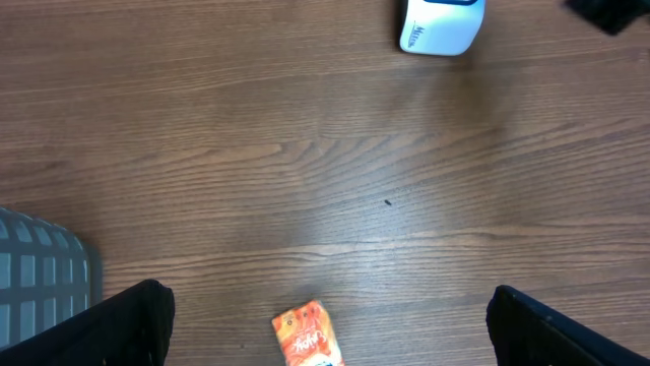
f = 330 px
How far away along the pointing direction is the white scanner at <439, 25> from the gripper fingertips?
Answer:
14.0 inches
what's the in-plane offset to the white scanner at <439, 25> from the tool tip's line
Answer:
5.2 inches to the right / 2.7 inches up
